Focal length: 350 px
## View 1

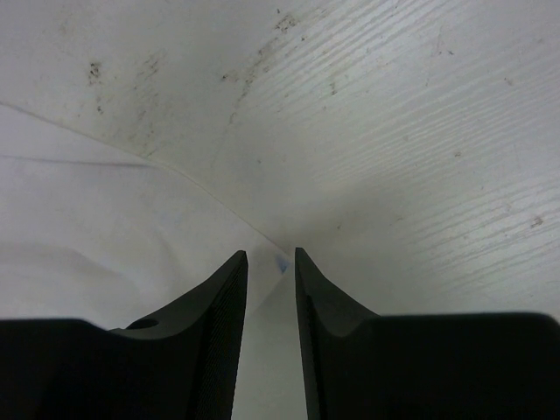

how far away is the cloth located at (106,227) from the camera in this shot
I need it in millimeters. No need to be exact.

186 mm

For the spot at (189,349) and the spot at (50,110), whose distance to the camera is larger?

the spot at (50,110)

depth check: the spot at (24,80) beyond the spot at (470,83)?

yes

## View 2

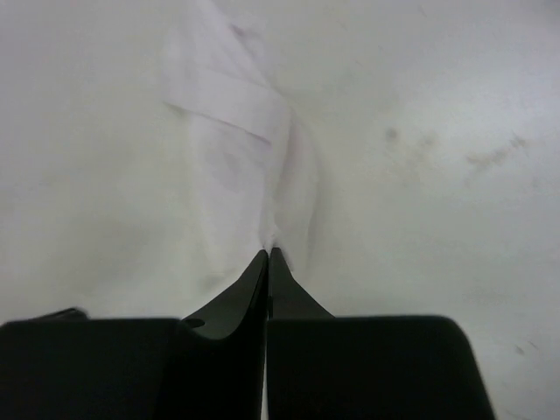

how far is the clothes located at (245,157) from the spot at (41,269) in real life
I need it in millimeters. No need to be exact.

407 mm

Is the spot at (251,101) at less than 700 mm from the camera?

yes

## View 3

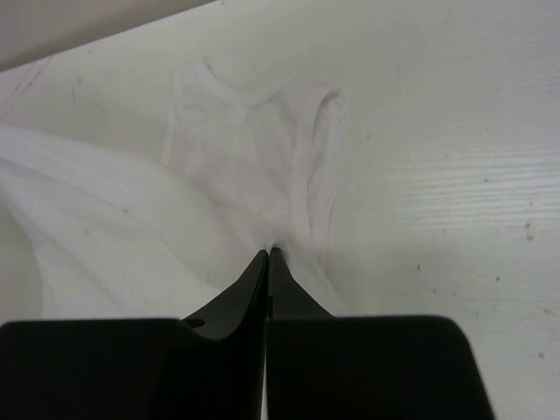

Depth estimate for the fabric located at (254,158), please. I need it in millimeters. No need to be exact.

324 mm

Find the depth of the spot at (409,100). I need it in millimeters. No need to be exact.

272 mm

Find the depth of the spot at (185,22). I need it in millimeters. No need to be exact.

367 mm

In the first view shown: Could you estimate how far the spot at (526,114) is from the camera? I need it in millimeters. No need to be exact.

135 mm

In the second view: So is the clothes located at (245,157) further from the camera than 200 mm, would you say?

yes

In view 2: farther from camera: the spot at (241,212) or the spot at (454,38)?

the spot at (241,212)

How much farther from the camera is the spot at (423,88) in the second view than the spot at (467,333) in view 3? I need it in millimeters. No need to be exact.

58 mm

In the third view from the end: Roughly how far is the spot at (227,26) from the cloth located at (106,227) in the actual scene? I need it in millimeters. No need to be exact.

121 mm

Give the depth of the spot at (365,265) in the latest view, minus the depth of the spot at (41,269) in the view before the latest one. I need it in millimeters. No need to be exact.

-264 mm

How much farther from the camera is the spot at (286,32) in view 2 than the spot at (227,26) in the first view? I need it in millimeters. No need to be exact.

209 mm

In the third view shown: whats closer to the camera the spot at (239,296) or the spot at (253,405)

the spot at (253,405)

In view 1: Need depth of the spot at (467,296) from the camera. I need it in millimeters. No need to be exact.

155 mm

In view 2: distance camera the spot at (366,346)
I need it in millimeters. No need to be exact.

32 mm

